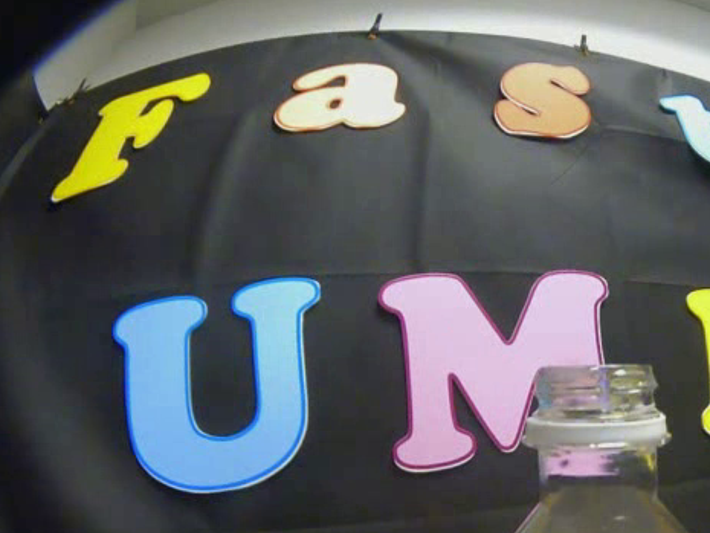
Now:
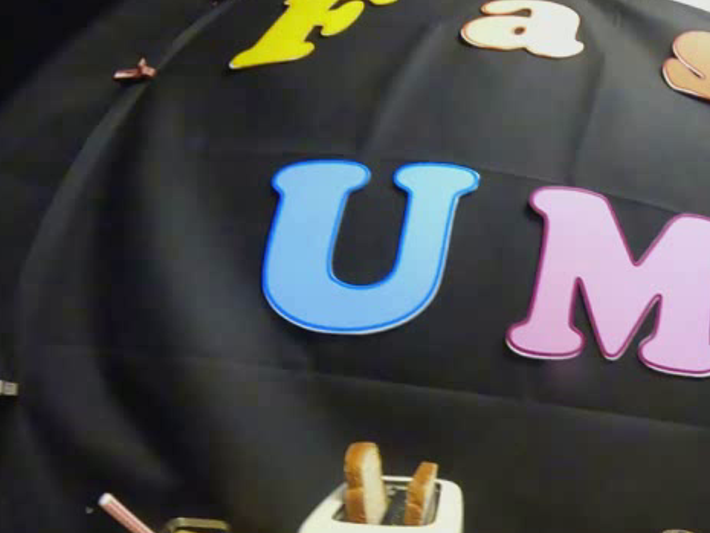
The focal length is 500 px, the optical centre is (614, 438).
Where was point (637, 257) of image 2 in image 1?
[507, 334]
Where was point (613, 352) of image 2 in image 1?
[508, 443]
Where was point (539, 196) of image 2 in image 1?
[389, 292]
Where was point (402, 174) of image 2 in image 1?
[239, 300]
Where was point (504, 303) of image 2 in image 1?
[381, 420]
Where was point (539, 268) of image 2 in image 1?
[407, 372]
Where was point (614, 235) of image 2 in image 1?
[478, 316]
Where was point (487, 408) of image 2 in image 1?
[396, 532]
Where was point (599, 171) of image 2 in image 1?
[446, 248]
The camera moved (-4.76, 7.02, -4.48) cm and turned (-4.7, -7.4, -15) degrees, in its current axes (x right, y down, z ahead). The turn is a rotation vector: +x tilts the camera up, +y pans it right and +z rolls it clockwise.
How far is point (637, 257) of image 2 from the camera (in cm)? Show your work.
Match in image 1: (507, 334)
Lens distortion: too large to triangulate
Depth by eye ≈ 74.5 cm
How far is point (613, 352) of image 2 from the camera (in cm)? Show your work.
Match in image 1: (508, 443)
Lens distortion: too large to triangulate
Depth by eye ≈ 74.6 cm
